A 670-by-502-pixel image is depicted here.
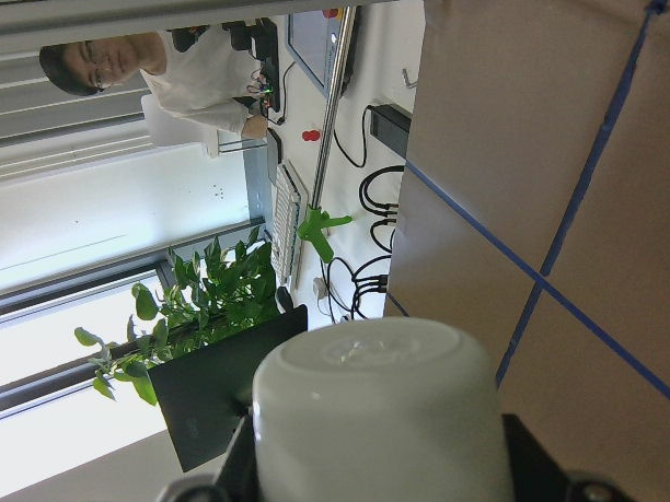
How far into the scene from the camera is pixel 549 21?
40.8 centimetres

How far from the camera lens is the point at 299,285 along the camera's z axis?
1.481 metres

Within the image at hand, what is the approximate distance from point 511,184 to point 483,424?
426 millimetres

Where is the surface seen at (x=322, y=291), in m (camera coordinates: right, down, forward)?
(-0.032, 0.102, 1.281)

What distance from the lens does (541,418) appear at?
564 mm

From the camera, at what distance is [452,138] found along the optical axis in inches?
22.00

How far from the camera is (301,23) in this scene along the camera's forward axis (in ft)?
2.971

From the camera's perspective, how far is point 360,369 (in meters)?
0.112

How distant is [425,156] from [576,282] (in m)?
0.236

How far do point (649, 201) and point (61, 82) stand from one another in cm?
133.1

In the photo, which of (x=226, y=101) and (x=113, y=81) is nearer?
(x=113, y=81)

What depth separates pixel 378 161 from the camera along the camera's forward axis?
0.859 meters

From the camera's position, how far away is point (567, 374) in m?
0.508

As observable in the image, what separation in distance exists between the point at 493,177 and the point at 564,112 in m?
0.111

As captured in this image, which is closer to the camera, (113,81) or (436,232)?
(436,232)

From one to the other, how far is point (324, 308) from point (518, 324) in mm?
798

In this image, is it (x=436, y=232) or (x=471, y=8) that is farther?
(x=436, y=232)

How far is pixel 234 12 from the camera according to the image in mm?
407

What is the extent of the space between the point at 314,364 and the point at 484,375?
0.127 feet

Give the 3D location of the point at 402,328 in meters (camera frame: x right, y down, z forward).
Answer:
(0.018, 0.021, 0.134)

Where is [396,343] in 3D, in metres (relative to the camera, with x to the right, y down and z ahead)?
(0.015, 0.023, 0.125)

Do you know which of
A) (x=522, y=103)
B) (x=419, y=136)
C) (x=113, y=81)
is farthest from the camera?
(x=113, y=81)

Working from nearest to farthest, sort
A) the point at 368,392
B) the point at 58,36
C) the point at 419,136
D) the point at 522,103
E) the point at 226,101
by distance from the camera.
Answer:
the point at 368,392 → the point at 58,36 → the point at 522,103 → the point at 419,136 → the point at 226,101
